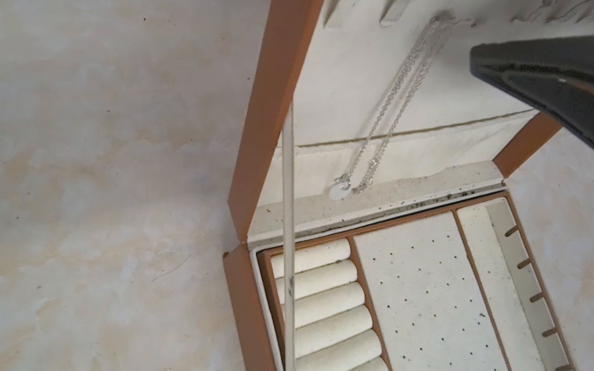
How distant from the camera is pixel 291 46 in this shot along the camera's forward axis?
123 millimetres

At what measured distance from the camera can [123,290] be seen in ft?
0.80

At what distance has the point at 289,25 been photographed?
0.398 feet

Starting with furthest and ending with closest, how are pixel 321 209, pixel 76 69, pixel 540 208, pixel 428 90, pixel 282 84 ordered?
pixel 540 208, pixel 76 69, pixel 321 209, pixel 428 90, pixel 282 84

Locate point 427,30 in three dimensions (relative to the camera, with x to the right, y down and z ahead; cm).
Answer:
(4.9, -5.5, 14.8)

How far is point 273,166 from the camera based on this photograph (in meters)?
0.18

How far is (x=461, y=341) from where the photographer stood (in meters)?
0.26

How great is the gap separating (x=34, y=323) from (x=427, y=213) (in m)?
0.26

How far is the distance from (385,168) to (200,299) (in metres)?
0.15

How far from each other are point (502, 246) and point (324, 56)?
24.1 cm

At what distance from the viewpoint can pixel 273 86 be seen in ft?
0.47

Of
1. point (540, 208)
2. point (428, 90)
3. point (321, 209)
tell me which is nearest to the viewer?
point (428, 90)

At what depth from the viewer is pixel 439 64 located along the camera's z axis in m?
0.17

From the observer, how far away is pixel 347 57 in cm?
14.8

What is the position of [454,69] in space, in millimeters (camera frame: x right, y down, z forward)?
(73, -50, 183)

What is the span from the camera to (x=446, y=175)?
295 millimetres

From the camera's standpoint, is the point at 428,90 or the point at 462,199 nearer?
the point at 428,90

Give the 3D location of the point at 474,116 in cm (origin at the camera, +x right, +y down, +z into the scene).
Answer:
(10.7, -3.9, 23.9)

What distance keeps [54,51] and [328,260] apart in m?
0.23

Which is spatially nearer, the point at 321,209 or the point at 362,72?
the point at 362,72

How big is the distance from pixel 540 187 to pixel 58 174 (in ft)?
1.48

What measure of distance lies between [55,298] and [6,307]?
2.5cm
